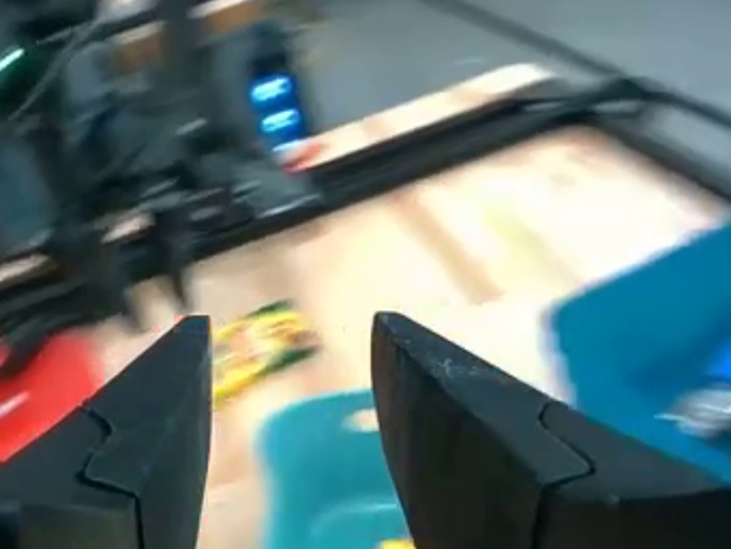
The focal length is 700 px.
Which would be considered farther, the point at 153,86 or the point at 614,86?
the point at 614,86

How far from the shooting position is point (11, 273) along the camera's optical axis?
2.375 feet

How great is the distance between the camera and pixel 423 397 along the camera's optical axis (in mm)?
95

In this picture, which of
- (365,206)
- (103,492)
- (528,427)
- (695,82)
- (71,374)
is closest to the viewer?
(103,492)

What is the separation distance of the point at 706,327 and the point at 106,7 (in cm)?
44.5

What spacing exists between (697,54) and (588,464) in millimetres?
2959

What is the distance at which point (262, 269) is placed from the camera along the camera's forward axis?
654 mm

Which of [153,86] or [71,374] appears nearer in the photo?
[153,86]

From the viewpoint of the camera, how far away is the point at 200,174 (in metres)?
0.480

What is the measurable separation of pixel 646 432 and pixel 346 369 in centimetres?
20.7

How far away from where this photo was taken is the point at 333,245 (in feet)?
2.161

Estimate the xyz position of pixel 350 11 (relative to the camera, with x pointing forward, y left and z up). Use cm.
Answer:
(406.8, 9.5, 153.1)

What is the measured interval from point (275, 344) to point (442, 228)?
18.9 cm

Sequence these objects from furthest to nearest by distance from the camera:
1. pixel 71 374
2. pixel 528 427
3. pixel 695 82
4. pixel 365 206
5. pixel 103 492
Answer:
1. pixel 695 82
2. pixel 365 206
3. pixel 71 374
4. pixel 528 427
5. pixel 103 492

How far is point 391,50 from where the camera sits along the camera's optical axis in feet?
11.162

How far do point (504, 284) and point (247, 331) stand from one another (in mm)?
208

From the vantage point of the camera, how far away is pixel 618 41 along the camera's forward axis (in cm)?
291.1

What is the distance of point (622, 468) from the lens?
0.070 m

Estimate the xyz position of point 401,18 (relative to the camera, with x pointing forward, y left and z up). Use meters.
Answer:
(3.751, -0.182, 1.361)

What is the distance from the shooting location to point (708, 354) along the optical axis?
18.72 inches

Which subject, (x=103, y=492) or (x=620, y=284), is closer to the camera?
(x=103, y=492)

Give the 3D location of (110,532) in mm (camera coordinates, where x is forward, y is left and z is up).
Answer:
(50, 19, -19)

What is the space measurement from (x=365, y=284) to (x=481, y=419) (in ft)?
1.722
